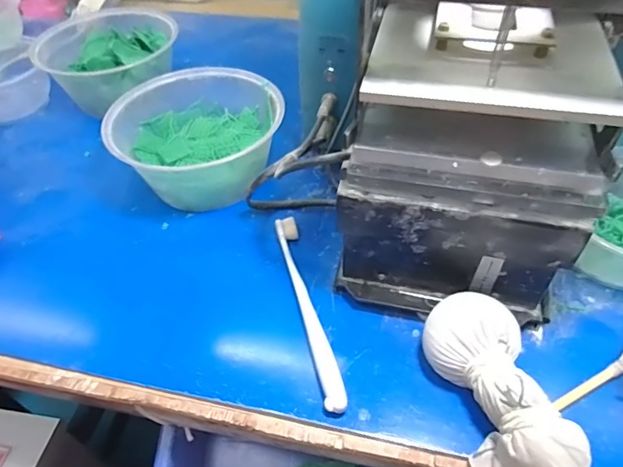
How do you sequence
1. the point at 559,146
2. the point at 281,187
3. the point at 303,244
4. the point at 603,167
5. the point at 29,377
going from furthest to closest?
the point at 281,187 > the point at 303,244 > the point at 29,377 > the point at 559,146 > the point at 603,167

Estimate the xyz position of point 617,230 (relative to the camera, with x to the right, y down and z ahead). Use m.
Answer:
(0.253, -0.002, 0.384)

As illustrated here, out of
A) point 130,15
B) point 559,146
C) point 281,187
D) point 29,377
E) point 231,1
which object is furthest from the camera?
point 231,1

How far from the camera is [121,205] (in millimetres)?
464

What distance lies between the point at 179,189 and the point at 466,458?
0.32 m

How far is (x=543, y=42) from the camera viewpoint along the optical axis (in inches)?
10.05

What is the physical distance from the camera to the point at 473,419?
30.7 centimetres

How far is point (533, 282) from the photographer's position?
12.86 inches

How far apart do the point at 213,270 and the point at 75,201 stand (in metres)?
0.18

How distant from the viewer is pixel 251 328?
0.37 m

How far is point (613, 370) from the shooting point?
1.064 ft

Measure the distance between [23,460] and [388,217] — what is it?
0.42 metres

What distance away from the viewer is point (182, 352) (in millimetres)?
361

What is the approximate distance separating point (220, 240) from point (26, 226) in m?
0.19

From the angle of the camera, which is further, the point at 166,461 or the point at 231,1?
the point at 231,1

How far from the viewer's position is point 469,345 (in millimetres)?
304

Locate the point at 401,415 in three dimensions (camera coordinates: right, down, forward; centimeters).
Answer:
(6.1, 12.4, 31.5)

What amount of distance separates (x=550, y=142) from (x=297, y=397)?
0.23 meters

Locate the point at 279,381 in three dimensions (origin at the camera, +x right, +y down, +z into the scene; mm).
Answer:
(-23, 107, 333)

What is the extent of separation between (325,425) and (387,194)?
0.16m

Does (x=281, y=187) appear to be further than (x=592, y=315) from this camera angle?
Yes

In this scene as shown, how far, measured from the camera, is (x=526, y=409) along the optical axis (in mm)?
269

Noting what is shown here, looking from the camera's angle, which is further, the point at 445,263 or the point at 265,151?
the point at 265,151
